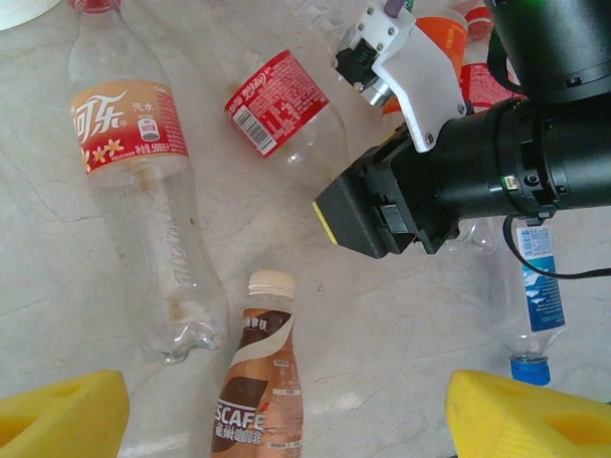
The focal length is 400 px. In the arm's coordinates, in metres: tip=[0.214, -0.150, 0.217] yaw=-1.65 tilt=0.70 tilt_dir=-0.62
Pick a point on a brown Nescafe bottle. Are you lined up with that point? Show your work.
Brown Nescafe bottle: pixel (260, 393)
Going straight down, the gripper lands at: (185, 335)
Offset right in the image ≈ 0.047 m
Offset up in the image ≈ -0.038 m
Image right, in the arm's axes = (cos(yaw), sin(yaw)) = (cos(-1.65), sin(-1.65)) = (-0.079, -0.997)
Image up, in the arm's axes = (-sin(yaw), cos(yaw)) = (0.997, -0.079)
Move = offset right · image right + offset up · image up = 0.047 · (-0.079, -0.997) + (-0.038) · (0.997, -0.079) = (-0.042, -0.044) m
Goal = tip + move = (0.214, -0.150) + (-0.042, -0.044) = (0.172, -0.194) m
Length of the move = √((-0.042)² + (-0.044)²) = 0.061 m
Lined up (within 0.02 m)? 0.061 ≥ 0.02, so no
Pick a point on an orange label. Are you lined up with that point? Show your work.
Orange label: pixel (129, 126)
Going straight down, the gripper lands at: (185, 335)
Offset right in the image ≈ -0.035 m
Offset up in the image ≈ 0.116 m
Image right, in the arm's axes = (cos(yaw), sin(yaw)) = (cos(-1.65), sin(-1.65)) = (-0.079, -0.997)
Image up, in the arm's axes = (-sin(yaw), cos(yaw)) = (0.997, -0.079)
Move = offset right · image right + offset up · image up = -0.035 · (-0.079, -0.997) + 0.116 · (0.997, -0.079) = (0.118, 0.026) m
Goal = tip + move = (0.214, -0.150) + (0.118, 0.026) = (0.332, -0.124) m
Length of the move = √(0.118² + 0.026²) = 0.121 m
Lined up (within 0.02 m)? 0.121 ≥ 0.02, so no
